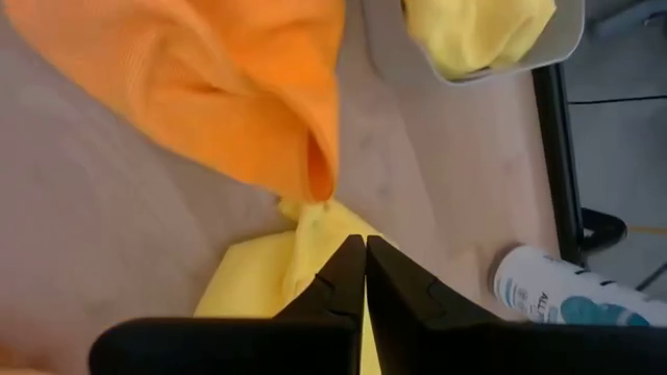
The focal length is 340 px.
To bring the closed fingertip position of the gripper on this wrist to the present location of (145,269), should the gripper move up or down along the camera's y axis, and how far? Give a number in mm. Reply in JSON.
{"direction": "down", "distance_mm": 38}

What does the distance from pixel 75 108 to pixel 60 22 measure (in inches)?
1.92

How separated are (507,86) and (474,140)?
6.2 centimetres

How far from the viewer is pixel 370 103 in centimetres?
28.0

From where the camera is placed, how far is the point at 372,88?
277mm

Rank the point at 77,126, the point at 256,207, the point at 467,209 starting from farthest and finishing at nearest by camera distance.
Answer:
the point at 467,209 > the point at 256,207 > the point at 77,126

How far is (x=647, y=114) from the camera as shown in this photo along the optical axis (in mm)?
1935

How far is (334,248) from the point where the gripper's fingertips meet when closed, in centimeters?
15.1

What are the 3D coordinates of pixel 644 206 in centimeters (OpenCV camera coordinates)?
(198.7, 10.8, 215.2)

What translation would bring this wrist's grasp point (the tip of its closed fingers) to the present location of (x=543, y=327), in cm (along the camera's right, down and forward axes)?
(1.1, -0.4, -7.4)

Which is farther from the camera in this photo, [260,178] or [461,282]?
[461,282]

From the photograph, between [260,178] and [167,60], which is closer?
[167,60]

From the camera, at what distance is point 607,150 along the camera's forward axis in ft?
6.173

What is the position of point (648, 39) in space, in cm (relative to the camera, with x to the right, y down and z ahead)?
(167.5, -80.7, 179.6)

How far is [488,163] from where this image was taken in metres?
0.344

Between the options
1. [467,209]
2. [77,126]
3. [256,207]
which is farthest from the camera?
[467,209]

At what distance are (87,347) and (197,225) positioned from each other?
11.2cm

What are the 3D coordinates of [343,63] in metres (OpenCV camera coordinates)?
(0.006, -0.099, 0.263)

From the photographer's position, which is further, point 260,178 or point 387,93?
point 387,93

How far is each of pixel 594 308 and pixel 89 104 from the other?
41.2cm

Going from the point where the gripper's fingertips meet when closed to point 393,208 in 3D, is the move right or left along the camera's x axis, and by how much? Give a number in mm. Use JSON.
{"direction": "right", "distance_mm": 43}

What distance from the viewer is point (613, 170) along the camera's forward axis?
6.378 feet

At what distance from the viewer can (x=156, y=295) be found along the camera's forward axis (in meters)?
0.245

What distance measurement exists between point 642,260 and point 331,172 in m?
2.937

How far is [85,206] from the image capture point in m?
0.216

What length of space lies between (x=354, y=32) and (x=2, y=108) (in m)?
0.228

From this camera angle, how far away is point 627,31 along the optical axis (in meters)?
1.725
